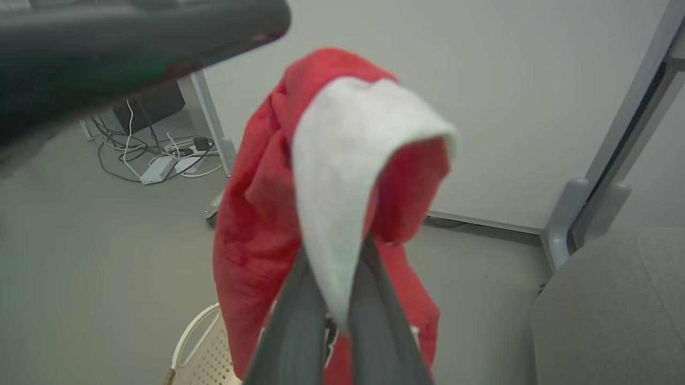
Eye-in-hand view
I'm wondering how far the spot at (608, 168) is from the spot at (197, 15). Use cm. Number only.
75.3
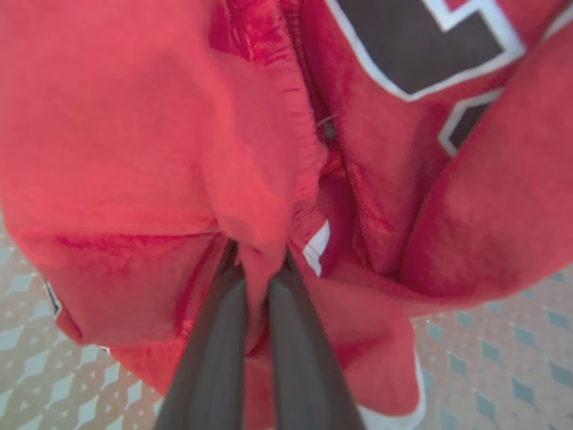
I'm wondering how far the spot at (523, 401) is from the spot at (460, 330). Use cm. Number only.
3.0
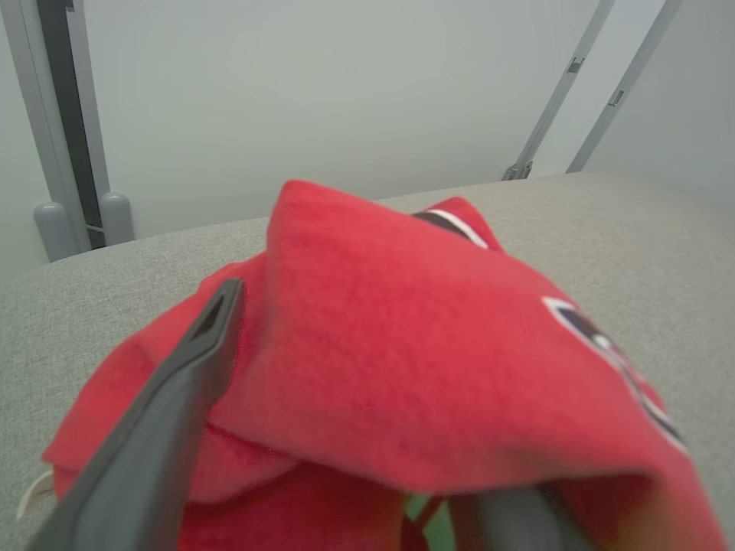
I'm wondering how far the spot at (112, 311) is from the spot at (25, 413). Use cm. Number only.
7.2
